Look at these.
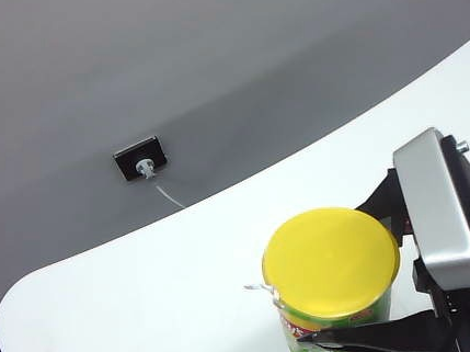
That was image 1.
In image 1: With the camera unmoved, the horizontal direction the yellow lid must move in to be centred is left.
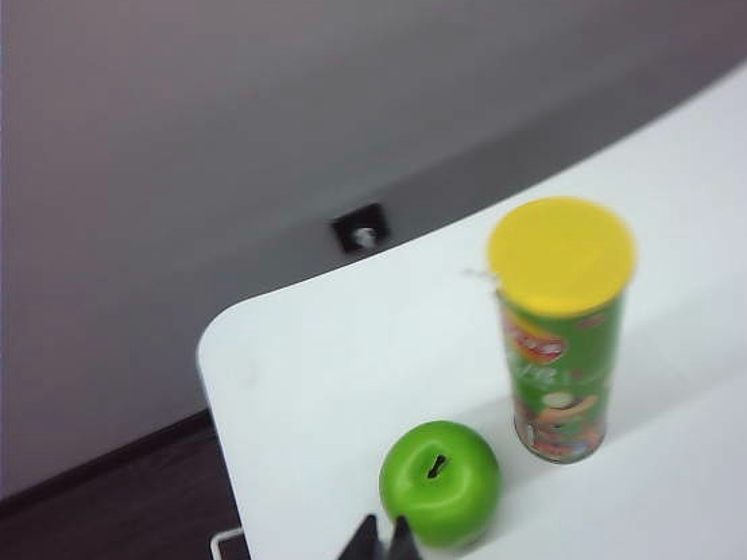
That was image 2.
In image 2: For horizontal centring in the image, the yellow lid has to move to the left.
